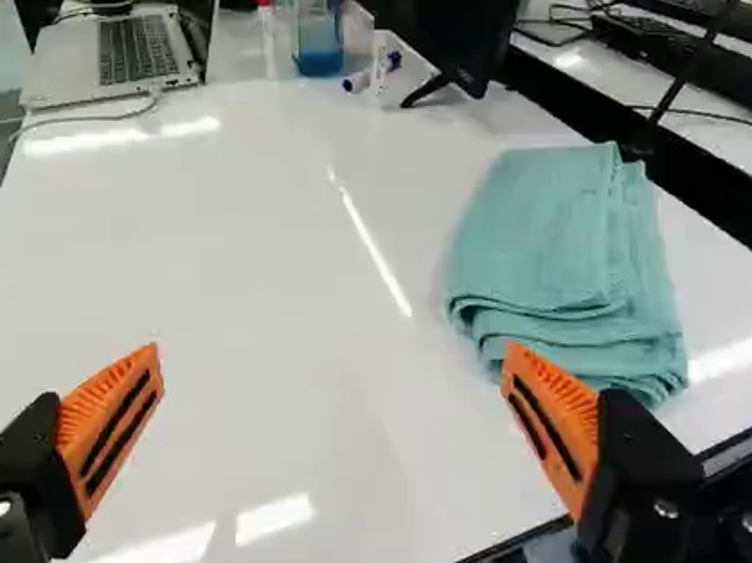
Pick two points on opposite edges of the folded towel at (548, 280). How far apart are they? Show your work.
Physical size ≈ 14.6 cm
Edges: (444, 288), (668, 272)
Size in pixels = √((668 − 444)² + (288 − 272)²) = 225 px
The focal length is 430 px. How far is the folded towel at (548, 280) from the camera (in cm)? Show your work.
Distance from the camera = focal length × physical size ÷ size in pixels = 430 × 14.6 ÷ 225 = 27.9 cm
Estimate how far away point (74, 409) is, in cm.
13.7
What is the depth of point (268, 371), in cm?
27.4
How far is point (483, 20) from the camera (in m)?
0.42
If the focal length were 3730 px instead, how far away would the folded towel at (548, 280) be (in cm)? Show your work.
Distance from the camera = focal length × physical size ÷ size in pixels = 3730 × 14.6 ÷ 225 = 242.0 cm
